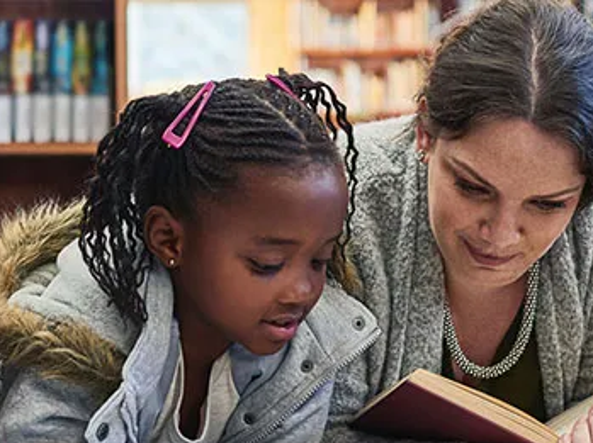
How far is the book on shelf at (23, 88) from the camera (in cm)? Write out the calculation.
Endpoints: (23, 19), (19, 142)
Physical size ≈ 30.9 cm
Size in the image = √((23 - 19)² + (142 - 19)²) = 123 px
Focal length ≈ 1340 px
Depth = focal length × physical size / size in the image = 1340 × 30.9 / 123 = 336.6 cm
